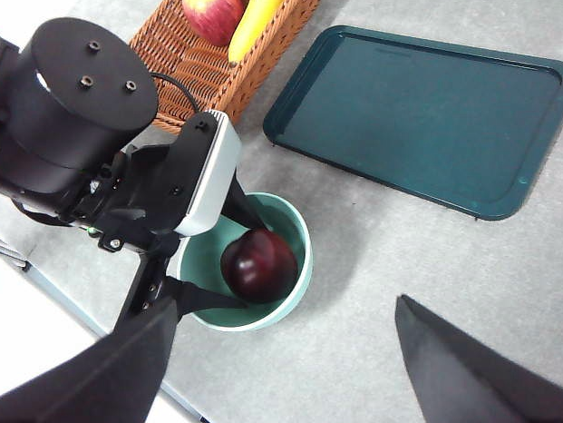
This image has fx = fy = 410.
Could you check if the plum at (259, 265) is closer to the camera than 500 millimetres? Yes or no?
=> Yes
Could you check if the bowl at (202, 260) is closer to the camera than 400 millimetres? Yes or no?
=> Yes
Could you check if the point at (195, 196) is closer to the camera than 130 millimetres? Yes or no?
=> No
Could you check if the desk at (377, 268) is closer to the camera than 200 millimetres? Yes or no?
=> No
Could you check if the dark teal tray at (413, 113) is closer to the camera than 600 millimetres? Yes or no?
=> Yes
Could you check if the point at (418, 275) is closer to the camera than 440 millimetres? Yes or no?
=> Yes
